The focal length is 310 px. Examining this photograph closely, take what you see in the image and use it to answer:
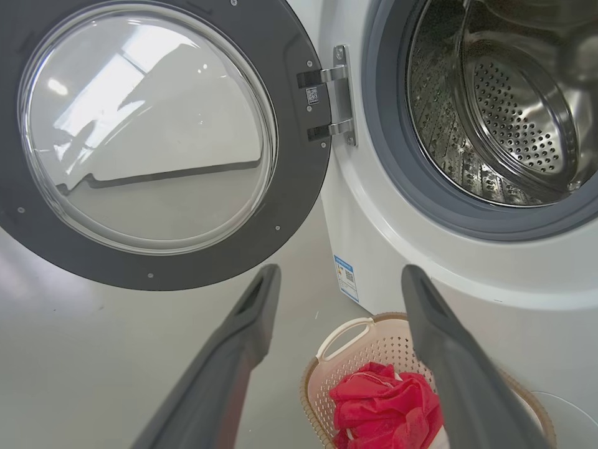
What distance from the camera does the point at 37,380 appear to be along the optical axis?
0.722 metres

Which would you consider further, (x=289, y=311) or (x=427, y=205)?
(x=289, y=311)

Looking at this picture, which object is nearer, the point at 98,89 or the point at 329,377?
the point at 98,89

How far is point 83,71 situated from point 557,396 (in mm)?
677

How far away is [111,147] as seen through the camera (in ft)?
1.315

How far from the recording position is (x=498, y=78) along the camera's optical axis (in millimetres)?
610

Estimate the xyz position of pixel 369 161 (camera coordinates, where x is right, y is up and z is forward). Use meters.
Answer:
(0.112, 0.102, 0.490)

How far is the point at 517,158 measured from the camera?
62.2cm

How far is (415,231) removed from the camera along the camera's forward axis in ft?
1.501

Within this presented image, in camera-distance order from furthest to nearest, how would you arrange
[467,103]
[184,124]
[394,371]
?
[467,103] > [394,371] > [184,124]

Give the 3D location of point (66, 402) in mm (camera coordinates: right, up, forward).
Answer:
(-497, -379, 653)

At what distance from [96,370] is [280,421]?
0.476 meters

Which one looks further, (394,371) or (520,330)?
(394,371)

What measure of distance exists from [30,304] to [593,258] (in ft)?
4.553

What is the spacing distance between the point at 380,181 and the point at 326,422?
374 mm

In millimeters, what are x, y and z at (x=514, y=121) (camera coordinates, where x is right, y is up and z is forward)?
(449, 217, 609)

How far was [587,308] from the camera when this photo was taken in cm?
26.5

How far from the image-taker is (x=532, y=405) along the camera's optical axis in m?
0.322

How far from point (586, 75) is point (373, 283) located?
522 millimetres

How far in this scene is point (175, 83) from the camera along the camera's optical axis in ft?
1.302

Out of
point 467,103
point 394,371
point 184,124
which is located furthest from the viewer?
point 467,103

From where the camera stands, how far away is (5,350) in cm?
83.4

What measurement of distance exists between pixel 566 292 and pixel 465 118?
1.603 ft
